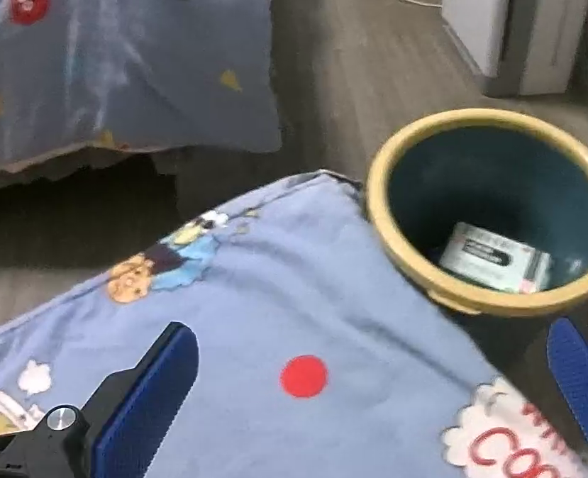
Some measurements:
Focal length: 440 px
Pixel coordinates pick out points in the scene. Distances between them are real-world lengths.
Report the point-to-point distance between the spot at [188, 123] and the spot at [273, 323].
Around 34 centimetres, point to point.
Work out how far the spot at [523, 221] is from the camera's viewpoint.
It's about 52 centimetres away.
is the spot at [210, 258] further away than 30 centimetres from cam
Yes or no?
yes
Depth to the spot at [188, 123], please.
About 59 centimetres.
